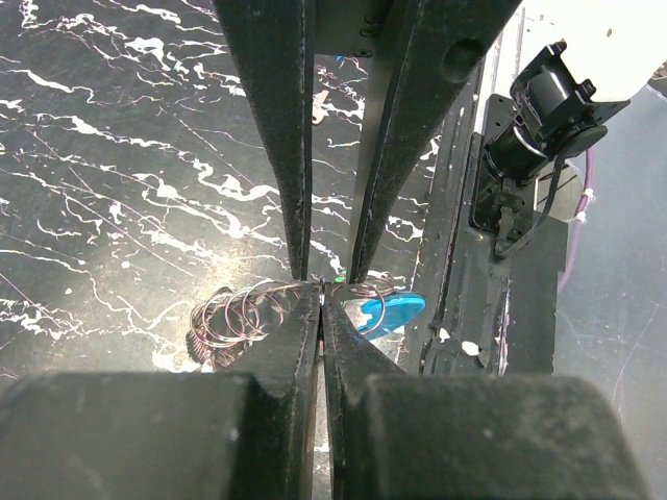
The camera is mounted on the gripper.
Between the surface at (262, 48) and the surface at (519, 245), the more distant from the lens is the surface at (519, 245).
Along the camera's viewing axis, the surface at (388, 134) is 0.10 m out.
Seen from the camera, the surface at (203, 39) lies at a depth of 0.47 m.
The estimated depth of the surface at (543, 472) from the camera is 0.03 m.
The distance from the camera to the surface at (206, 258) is 0.37 m.
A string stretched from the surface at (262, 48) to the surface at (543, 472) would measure 0.09 m.
